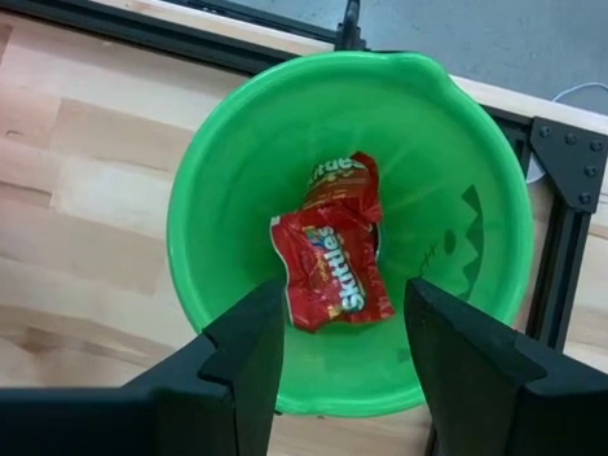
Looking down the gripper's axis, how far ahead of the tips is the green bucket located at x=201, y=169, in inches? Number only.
3.8
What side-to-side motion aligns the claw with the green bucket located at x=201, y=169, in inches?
left 2.5
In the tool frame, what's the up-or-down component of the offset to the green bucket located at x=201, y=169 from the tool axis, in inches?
up 0.5
